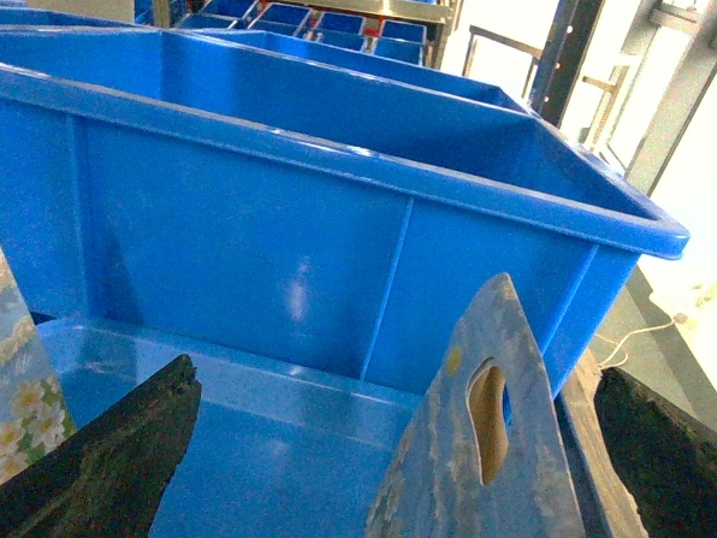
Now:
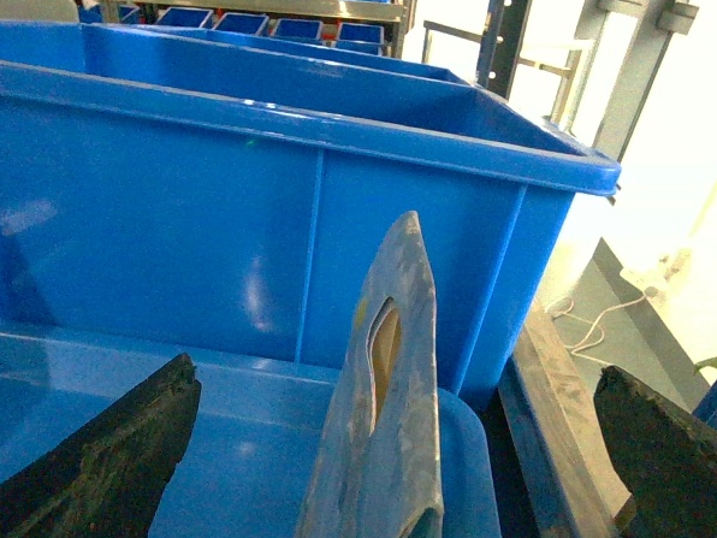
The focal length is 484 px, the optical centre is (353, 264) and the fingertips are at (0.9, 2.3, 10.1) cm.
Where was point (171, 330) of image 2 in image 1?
[242, 338]
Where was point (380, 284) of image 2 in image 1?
[478, 341]
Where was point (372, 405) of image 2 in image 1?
[476, 452]
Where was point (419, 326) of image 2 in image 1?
[534, 399]
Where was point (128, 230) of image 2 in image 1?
[215, 247]
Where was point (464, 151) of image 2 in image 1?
[545, 209]
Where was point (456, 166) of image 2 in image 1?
[536, 222]
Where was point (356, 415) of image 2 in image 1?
[459, 458]
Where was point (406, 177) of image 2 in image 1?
[485, 225]
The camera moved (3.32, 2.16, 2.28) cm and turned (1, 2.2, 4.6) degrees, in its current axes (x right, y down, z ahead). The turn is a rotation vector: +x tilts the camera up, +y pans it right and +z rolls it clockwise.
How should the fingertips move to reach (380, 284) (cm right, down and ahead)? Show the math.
Same point in image 1: (478, 341)
Lens distortion: small
Without the rotation = (478, 341) rotated by (-1, -2.2, -4.6) degrees = (465, 339)
Parallax in x = 465 - 380 = 85 px
Pixels from centre = 465 - 353 = 112 px
Depth = (focal length · move right - pixels from centre · move ahead) / parallax = (484 · 3.32 - 112 · 2.28) / 85 = (1606.88 - 255.36) / 85 = 1351.52 / 85 = 15.9 cm
Right of the camera = (x - centre x) · depth / focal length = (380 - 353) · 15.9 / 484 = 0.9 cm
Down from the camera = (y - centre y) · depth / focal length = (284 - 264) · 15.9 / 484 = 0.7 cm
Offset = (right, down, depth) - fingertips = (0.9, 0.7, 15.9) - (0.9, 2.3, 10.1) = (0.0, -1.6, 5.8) cm
Is that point where the fingertips would close? no
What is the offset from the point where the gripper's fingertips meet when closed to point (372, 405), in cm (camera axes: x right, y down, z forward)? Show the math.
Same point in image 1: (476, 452)
Lens distortion: small
Without the rotation = (476, 452) rotated by (-1, -2.2, -4.6) degrees = (472, 450)
Parallax in x = 472 - 372 = 100 px
Pixels from centre = 472 - 353 = 119 px
Depth = (focal length · move right - pixels from centre · move ahead) / parallax = (484 · 3.32 - 119 · 2.28) / 100 = (1606.88 - 271.32) / 100 = 1335.56 / 100 = 13.4 cm
Right of the camera = (x - centre x) · depth / focal length = (372 - 353) · 13.4 / 484 = 0.5 cm
Down from the camera = (y - centre y) · depth / focal length = (405 - 264) · 13.4 / 484 = 3.9 cm
Offset = (right, down, depth) - fingertips = (0.5, 3.9, 13.4) - (0.9, 2.3, 10.1) = (-0.4, 1.6, 3.3) cm
Is that point where the fingertips would close? no
